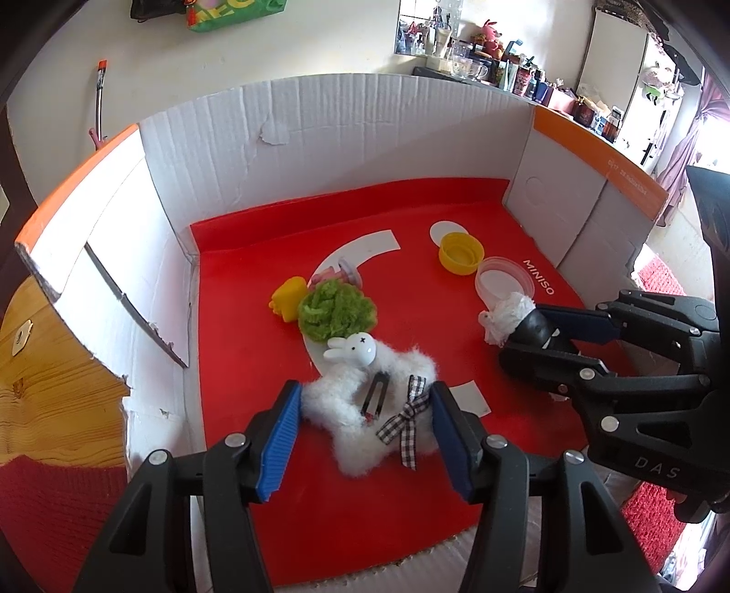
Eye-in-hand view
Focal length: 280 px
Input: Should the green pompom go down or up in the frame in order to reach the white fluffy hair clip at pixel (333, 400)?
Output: down
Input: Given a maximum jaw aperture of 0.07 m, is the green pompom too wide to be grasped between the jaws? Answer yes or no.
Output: No
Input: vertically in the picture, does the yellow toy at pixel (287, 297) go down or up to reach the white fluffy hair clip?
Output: down
